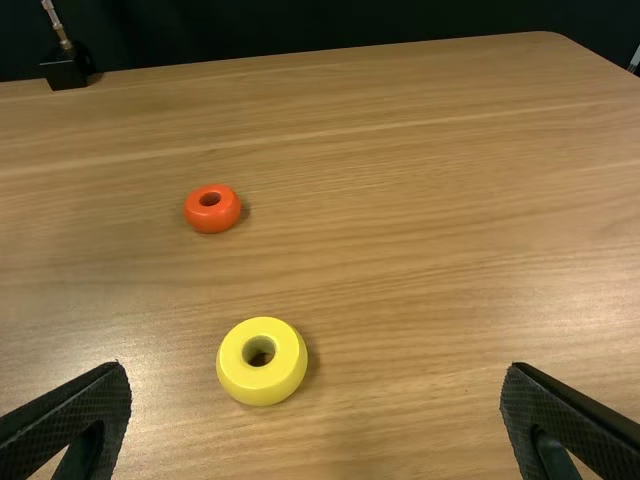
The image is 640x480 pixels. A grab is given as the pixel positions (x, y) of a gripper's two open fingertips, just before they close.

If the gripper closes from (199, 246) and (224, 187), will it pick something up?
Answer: Yes

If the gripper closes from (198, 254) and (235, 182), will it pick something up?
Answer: Yes

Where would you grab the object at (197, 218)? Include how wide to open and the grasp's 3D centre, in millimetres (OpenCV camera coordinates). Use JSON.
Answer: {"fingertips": [[173, 225], [254, 204]], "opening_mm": 65, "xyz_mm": [-79, -21, 310]}

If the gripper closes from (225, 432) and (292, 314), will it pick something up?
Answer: Yes

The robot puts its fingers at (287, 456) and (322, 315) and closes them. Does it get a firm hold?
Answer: No

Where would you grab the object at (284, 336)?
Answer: [[201, 389], [324, 349]]

